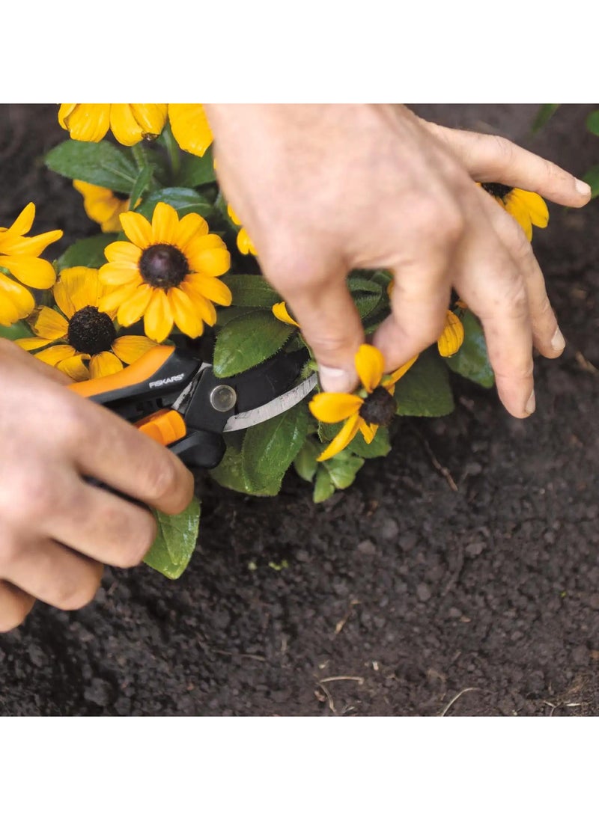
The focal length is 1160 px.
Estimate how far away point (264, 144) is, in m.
0.39
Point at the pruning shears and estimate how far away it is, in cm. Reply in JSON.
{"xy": [197, 399], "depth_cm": 49.5}
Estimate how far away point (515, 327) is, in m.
0.46
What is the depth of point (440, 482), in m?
0.66
